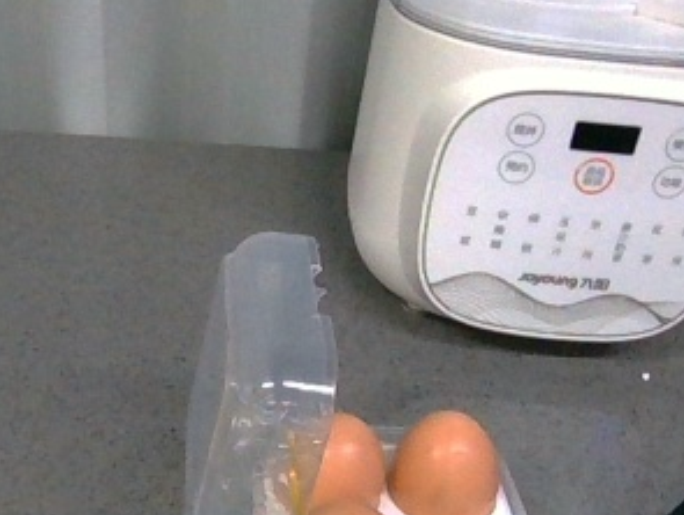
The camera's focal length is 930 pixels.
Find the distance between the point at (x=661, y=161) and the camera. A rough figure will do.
455 mm

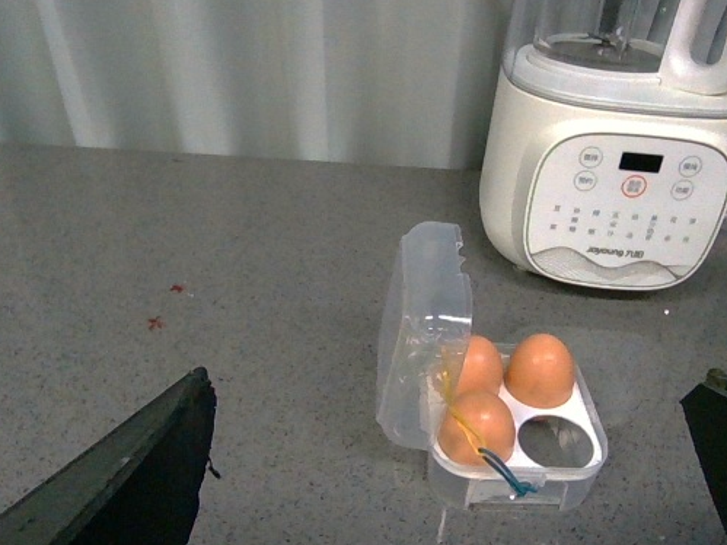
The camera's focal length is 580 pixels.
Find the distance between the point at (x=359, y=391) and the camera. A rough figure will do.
398 mm

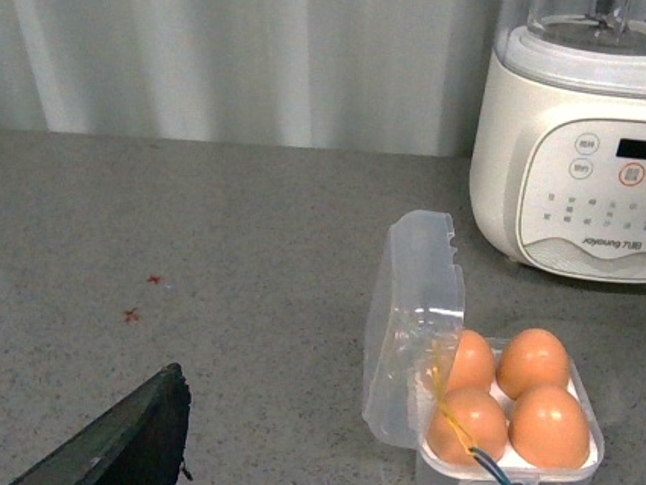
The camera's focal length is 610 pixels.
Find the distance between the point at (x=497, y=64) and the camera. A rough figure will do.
466 mm

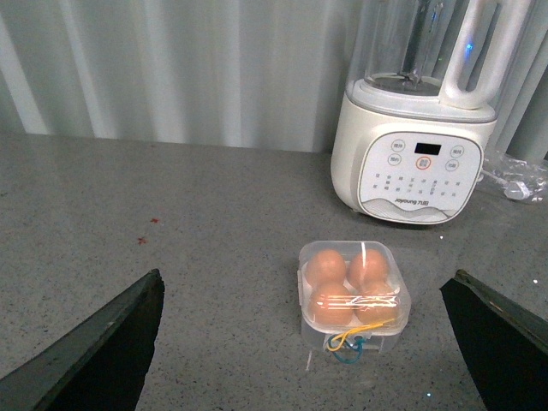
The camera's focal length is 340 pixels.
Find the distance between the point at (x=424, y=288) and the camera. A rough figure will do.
410 mm

